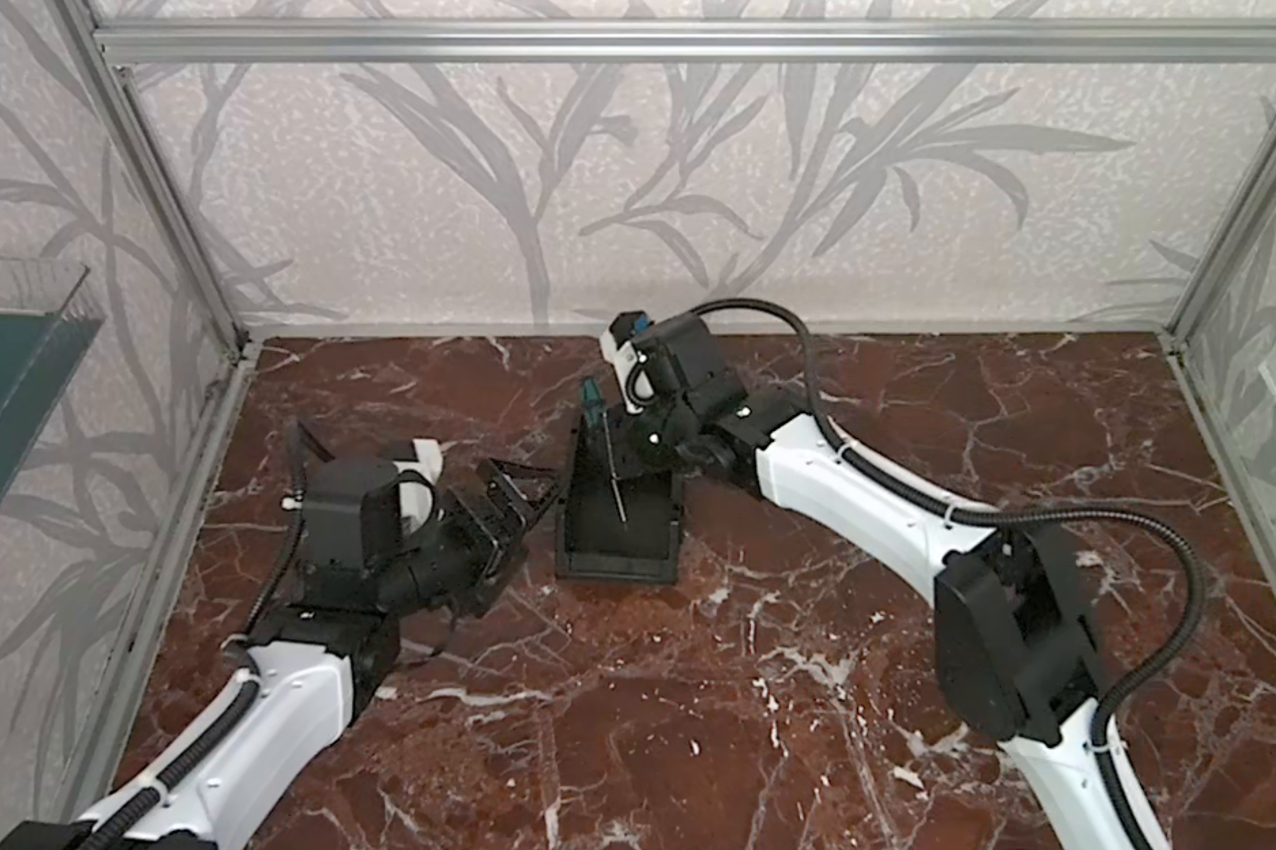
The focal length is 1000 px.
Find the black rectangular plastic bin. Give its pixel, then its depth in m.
(650, 563), 0.980 m
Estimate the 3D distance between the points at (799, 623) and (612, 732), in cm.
21.0
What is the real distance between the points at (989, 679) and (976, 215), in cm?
70.5
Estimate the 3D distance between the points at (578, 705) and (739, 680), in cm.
15.3
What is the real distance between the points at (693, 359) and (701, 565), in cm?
30.5
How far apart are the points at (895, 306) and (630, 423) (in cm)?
50.7
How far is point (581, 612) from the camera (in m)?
0.992
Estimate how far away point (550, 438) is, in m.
1.135
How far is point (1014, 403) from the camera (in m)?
1.172
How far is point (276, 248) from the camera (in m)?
1.176
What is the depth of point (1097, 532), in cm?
106.0
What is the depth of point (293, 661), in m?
0.597
